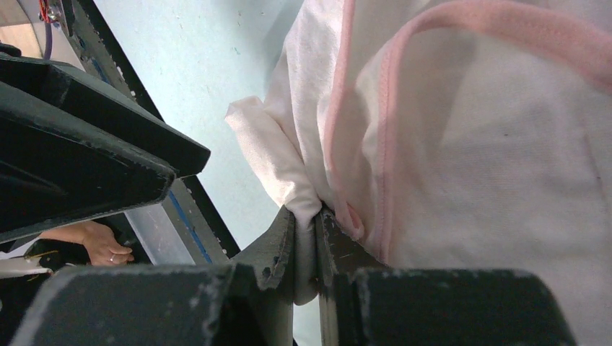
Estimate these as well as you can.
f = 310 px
the cloth at x=469, y=144 observed depth: 3.3 inches.
the point at x=562, y=168 depth estimate: 2.9 inches.
est. distance the cloth at x=469, y=144 to the point at x=497, y=200: 0.7 inches.
far object the point at x=497, y=200 vs the point at x=136, y=58: The point at x=136, y=58.
the point at x=276, y=207 compared to the point at x=482, y=151, nearer: The point at x=482, y=151.
the point at x=395, y=144 depth value: 3.8 inches.
